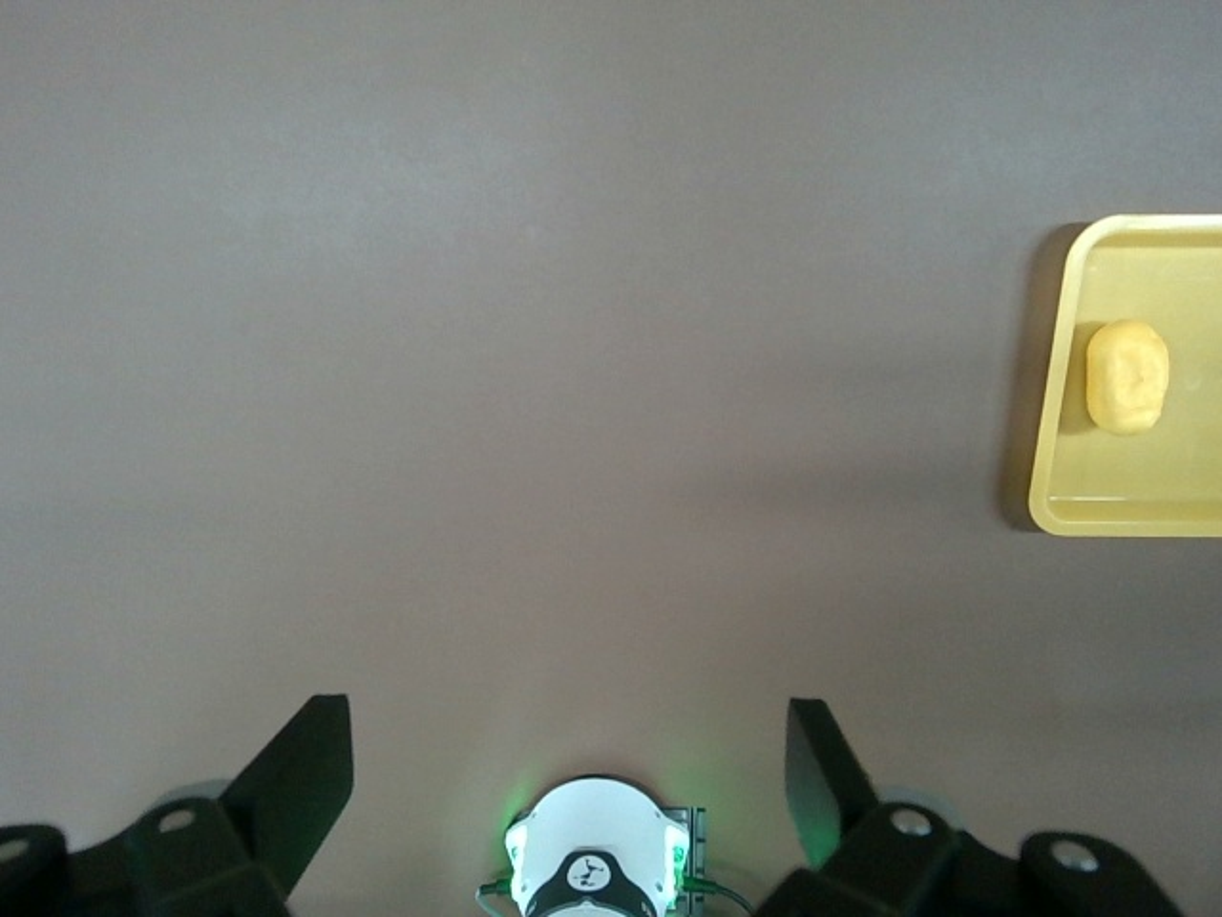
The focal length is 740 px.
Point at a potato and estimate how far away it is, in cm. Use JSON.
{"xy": [1125, 373], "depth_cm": 57.9}
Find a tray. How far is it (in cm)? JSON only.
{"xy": [1129, 507], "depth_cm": 63.8}
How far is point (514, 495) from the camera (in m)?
0.664
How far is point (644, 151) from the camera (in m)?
0.584
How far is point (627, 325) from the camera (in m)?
0.620
